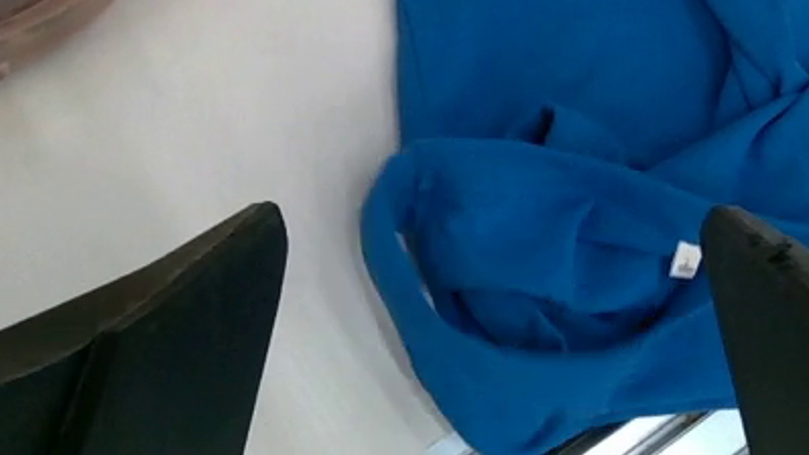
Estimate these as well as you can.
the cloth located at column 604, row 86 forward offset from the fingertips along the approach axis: 18.4 centimetres
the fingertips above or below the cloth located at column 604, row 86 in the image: below
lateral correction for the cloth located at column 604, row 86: right
